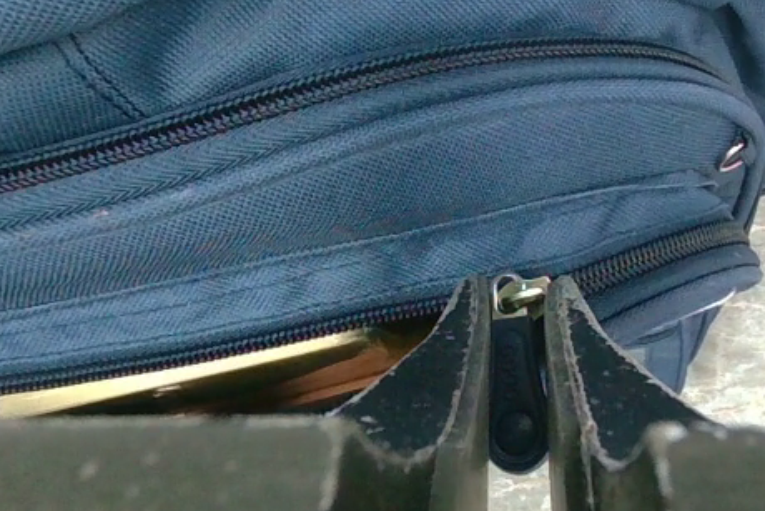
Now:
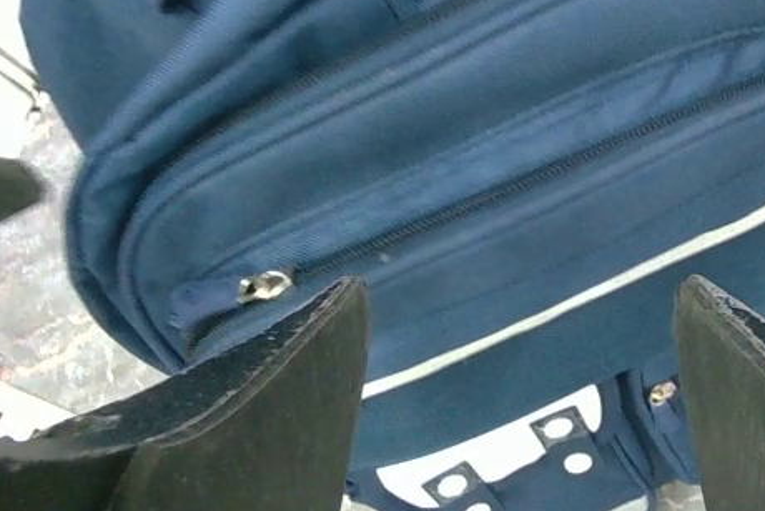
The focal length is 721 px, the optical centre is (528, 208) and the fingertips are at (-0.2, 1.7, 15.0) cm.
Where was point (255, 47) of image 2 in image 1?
out of view
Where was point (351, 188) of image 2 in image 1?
[49, 301]
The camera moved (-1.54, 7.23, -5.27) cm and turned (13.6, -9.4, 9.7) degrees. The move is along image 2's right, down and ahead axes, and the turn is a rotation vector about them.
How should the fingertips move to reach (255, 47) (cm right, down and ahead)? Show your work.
Same point in image 1: out of view, so can't triangulate
Estimated depth: about 17.8 cm
Right of the camera = (x - centre x) * depth / focal length = (255 - 528) * 17.8 / 721 = -6.7 cm
Down from the camera = (y - centre y) * depth / focal length = (47 - 208) * 17.8 / 721 = -4.0 cm
From the fingertips = (right, down, depth) - fingertips = (-6.7, -4.0, 17.8) - (-0.2, 1.7, 15.0) = (-6.5, -5.7, 2.8) cm
Would closing now pinch that exact spot? no
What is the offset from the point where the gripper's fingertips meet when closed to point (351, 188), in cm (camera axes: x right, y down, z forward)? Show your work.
Same point in image 1: (49, 301)
Lens distortion: small
Without the rotation = (49, 301) rotated by (-13.6, 9.4, -9.7) degrees = (213, 537)
Parallax in y = 537 - 188 = 349 px
Pixels from centre = 537 - 208 = 329 px
Depth = (focal length * move down - pixels from centre * move ahead) / parallax = (721 * 7.23 - 329 * (-5.27)) / 349 = (5212.83 - (-1733.83)) / 349 = 6946.66 / 349 = 19.9 cm
Right of the camera = (x - centre x) * depth / focal length = (351 - 528) * 19.9 / 721 = -4.9 cm
Down from the camera = (y - centre y) * depth / focal length = (188 - 208) * 19.9 / 721 = -0.6 cm
From the fingertips = (right, down, depth) - fingertips = (-4.9, -0.6, 19.9) - (-0.2, 1.7, 15.0) = (-4.7, -2.3, 4.9) cm
Would closing now pinch that exact spot? no
